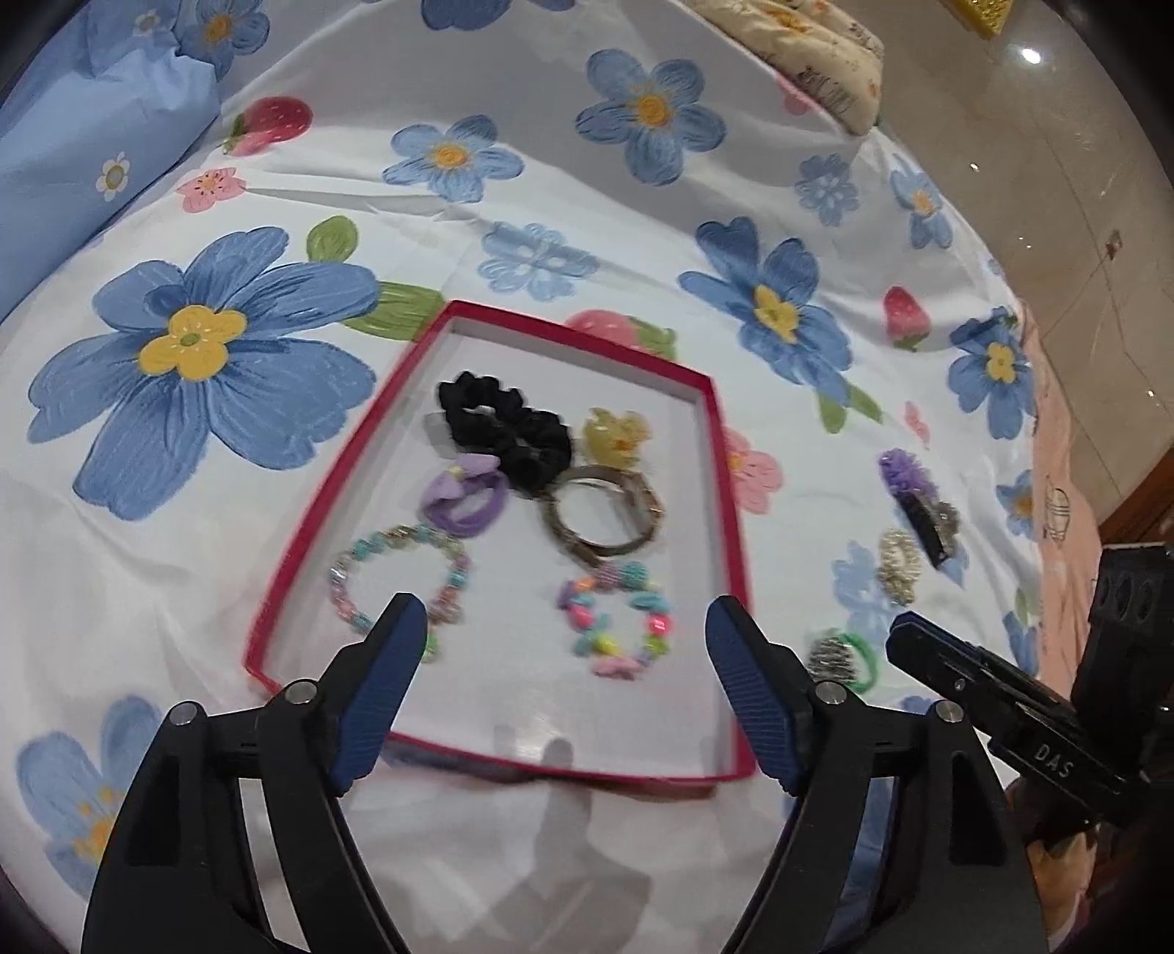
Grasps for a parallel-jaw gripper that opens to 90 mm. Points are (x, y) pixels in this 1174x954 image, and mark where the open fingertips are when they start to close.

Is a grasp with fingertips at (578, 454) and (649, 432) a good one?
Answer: Yes

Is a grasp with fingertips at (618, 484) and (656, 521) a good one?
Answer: No

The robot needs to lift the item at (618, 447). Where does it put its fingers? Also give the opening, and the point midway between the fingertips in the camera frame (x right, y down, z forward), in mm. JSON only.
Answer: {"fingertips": [[585, 484], [672, 499]], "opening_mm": 57, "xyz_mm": [38, 5, 262]}

